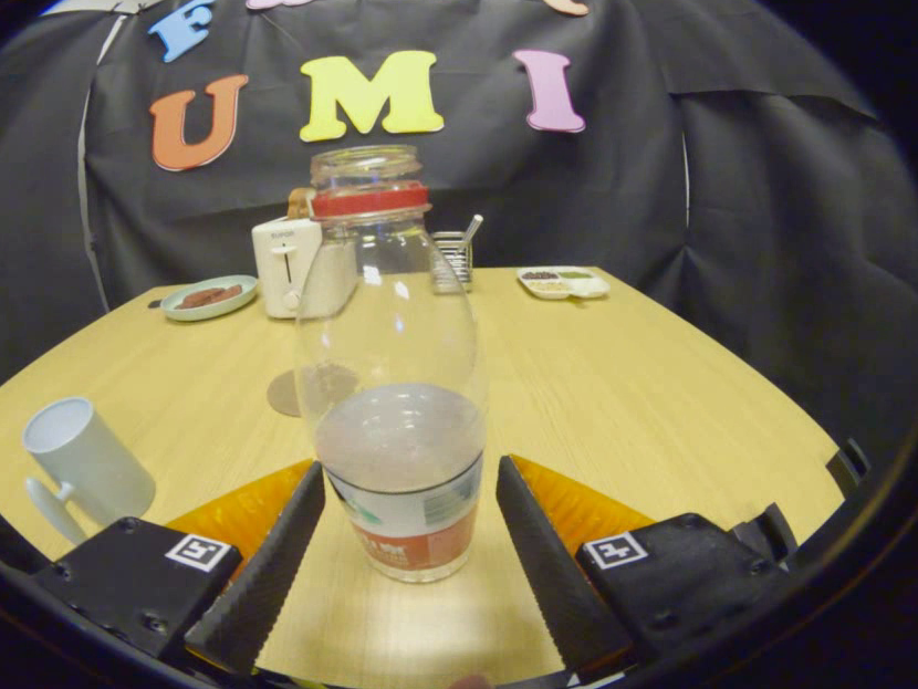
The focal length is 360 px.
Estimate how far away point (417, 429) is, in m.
0.10
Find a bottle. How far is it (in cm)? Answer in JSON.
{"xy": [390, 372], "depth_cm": 9.4}
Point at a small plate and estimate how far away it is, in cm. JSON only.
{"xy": [577, 281], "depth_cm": 53.9}
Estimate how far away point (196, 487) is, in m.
0.22
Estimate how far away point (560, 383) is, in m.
0.31
